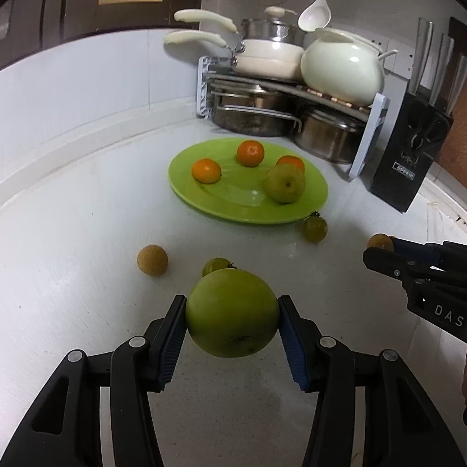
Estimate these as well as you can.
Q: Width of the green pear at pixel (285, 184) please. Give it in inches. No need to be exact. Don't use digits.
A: two inches
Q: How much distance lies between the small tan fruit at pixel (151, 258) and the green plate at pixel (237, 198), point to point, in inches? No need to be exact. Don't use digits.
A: five inches
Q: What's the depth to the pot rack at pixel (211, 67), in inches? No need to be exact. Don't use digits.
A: sixteen inches
